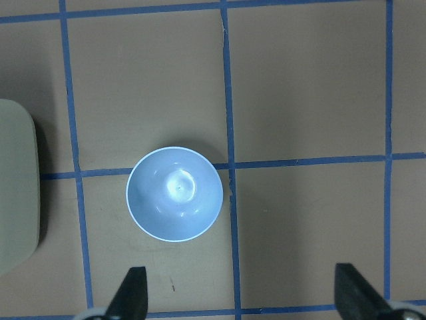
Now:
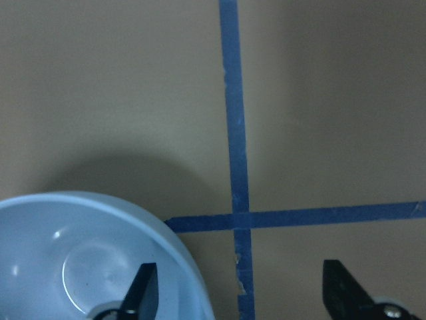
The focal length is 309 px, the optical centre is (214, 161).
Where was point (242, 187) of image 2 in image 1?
[232, 152]
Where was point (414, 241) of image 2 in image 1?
[299, 175]
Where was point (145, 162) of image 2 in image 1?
[194, 141]
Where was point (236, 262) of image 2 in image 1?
[229, 182]
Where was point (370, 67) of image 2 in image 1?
[280, 106]
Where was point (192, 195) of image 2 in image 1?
[212, 154]
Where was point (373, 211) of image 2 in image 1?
[283, 162]
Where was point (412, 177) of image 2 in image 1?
[297, 149]
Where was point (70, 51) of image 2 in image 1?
[168, 98]
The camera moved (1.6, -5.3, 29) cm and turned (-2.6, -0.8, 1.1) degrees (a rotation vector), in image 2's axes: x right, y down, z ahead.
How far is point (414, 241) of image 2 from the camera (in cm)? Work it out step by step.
Match in image 1: (299, 175)
Lens distortion: small
Corrected for the turn = (299, 175) rotated by (2.6, 0.8, -1.1) degrees = (304, 159)
Shift in x = 304 - 414 = -110 px
Pixels from centre = 304 - 214 = 90 px
Depth = (focal length * move right - pixels from centre * move ahead) / shift = (309 * 1.6 - 90 * 29) / (-110) = (494.4 - 2610) / (-110) = -2115.6 / (-110) = 19.2 cm
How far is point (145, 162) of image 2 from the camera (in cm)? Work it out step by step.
Match in image 1: (194, 141)
Lens distortion: small
Corrected for the turn = (194, 141) rotated by (2.6, 0.8, -1.1) degrees = (198, 127)
Shift in x = 198 - 145 = 53 px
Pixels from centre = 198 - 214 = -16 px
Depth = (focal length * move right - pixels from centre * move ahead) / shift = (309 * 1.6 - (-16) * 29) / 53 = (494.4 - (-464)) / 53 = 958.4 / 53 = 18.1 cm
